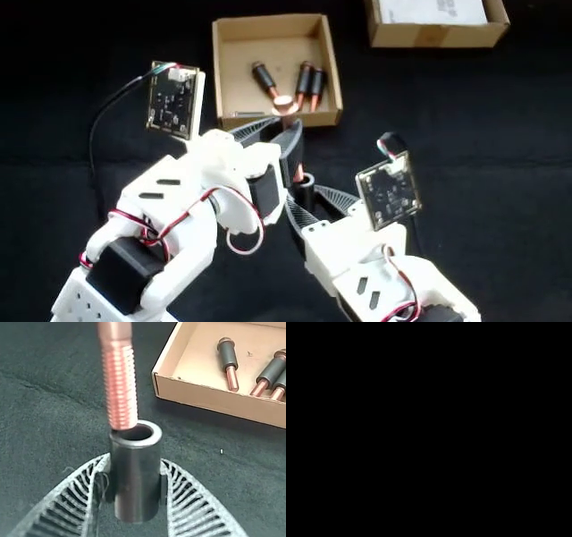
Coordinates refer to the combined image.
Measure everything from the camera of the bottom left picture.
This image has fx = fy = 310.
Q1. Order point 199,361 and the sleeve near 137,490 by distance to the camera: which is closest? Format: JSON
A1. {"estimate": "sleeve near 137,490"}

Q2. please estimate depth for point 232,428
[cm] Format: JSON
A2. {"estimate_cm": 31.9}

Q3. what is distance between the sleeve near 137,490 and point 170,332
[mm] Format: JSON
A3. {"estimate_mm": 322}

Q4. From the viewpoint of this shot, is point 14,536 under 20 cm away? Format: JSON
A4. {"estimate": true}

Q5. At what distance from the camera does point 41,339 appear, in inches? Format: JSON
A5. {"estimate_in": 17.1}

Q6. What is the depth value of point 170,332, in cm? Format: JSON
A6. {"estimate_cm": 40.2}

